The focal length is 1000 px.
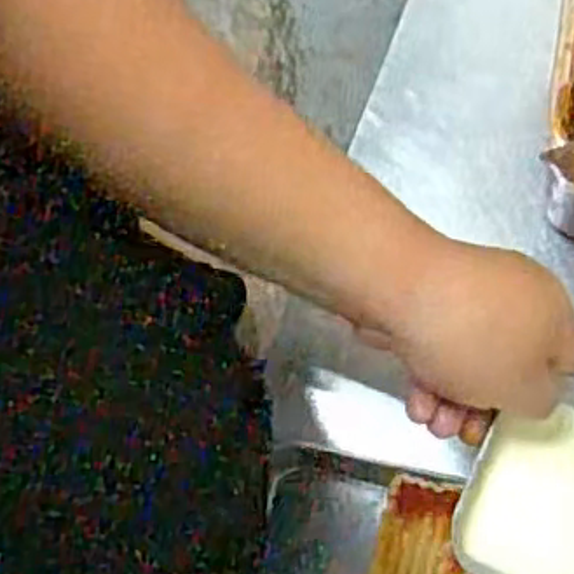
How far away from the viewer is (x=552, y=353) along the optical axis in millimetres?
458

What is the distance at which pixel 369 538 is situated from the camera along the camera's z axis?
613 millimetres

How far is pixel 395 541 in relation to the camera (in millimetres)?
610

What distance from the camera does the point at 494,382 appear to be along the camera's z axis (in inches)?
17.43

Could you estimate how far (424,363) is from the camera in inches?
16.95

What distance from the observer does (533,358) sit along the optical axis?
0.449m

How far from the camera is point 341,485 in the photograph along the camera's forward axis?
61.8cm
